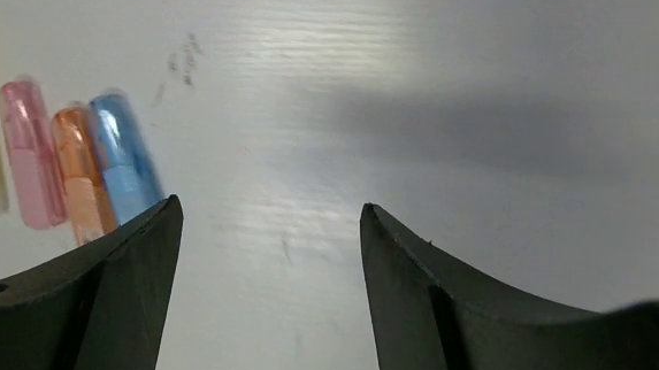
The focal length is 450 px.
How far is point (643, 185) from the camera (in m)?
0.181
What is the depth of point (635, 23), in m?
0.169
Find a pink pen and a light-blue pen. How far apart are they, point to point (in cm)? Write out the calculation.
Pink pen: at (29, 143), depth: about 25.2 cm
Light-blue pen: at (131, 180), depth: about 23.7 cm
Offset in the image plane: about 6.7 cm
Depth offset = 25.2 - 23.7 = 1.5 cm
Straight-line distance = sqrt(offset in the image plane^2 + depth offset^2) = sqrt(6.7^2 + 1.5^2) = 6.9 cm
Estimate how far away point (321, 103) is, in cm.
21.0
